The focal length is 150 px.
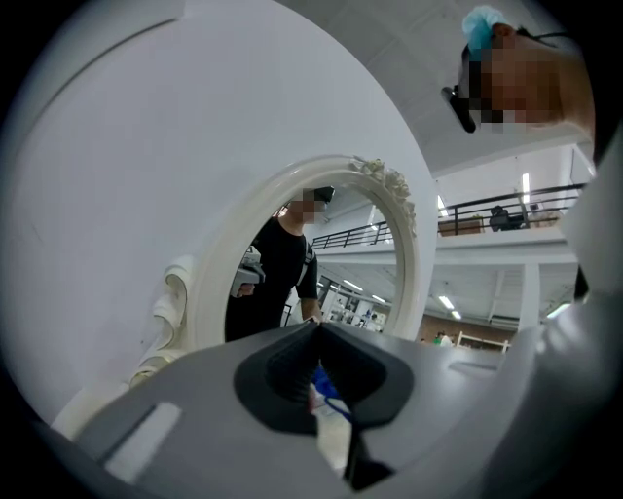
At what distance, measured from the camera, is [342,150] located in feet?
0.976

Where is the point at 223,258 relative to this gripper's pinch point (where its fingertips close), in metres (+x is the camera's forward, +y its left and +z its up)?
(0.064, 0.129, 0.041)

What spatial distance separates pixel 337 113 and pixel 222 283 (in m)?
0.472

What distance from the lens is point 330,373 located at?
0.091m

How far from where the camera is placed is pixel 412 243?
399mm

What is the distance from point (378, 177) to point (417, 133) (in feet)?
15.024

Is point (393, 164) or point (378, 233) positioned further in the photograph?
point (378, 233)

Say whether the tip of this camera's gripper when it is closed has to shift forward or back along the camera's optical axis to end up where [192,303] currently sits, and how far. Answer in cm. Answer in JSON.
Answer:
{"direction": "forward", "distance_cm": 3.8}

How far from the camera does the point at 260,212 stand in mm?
199

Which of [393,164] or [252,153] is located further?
[393,164]

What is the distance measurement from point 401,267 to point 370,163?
0.324 m

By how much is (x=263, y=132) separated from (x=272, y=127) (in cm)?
2.3

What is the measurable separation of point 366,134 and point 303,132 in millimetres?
235

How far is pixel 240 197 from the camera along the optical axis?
7.96 inches

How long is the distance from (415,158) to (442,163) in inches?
155.22

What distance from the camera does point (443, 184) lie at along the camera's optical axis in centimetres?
335.2

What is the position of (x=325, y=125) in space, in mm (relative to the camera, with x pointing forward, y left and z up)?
(283, -23, 291)

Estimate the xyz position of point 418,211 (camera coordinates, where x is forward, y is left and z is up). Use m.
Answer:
(0.514, -0.413, 0.151)

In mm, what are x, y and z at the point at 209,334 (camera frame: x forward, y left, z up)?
(156, 143, -116)

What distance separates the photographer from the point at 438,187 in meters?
3.530

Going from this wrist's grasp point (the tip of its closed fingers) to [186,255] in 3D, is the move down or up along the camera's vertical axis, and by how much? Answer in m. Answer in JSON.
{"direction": "up", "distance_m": 0.044}

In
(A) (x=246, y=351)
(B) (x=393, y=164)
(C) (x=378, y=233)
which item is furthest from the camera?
(C) (x=378, y=233)

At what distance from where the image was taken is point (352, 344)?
0.239 ft

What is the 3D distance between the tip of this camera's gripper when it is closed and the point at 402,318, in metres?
0.422

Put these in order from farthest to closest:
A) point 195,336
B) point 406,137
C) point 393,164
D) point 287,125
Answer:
point 406,137 > point 393,164 > point 287,125 > point 195,336

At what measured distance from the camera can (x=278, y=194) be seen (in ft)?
0.692

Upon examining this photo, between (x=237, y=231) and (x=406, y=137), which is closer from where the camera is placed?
(x=237, y=231)
